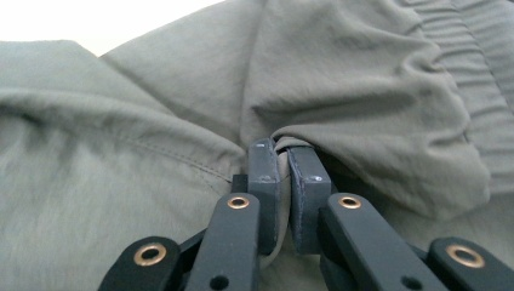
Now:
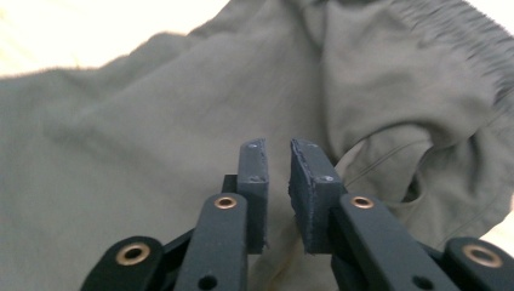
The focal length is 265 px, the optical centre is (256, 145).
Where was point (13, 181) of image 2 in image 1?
out of view
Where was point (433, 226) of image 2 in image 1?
out of view
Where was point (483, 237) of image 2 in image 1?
out of view
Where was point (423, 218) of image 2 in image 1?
out of view
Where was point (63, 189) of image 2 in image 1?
out of view
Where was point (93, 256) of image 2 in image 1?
out of view
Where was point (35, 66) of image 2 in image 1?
out of view
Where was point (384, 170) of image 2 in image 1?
out of view
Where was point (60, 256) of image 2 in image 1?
out of view
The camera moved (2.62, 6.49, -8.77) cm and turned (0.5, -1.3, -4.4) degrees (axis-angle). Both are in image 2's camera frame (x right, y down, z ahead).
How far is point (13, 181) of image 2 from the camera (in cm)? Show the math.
Match in image 1: out of view, so can't triangulate
Estimated depth ≈ 17.0 cm
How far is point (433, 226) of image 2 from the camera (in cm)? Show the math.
Match in image 1: out of view, so can't triangulate
Estimated depth ≈ 14.0 cm
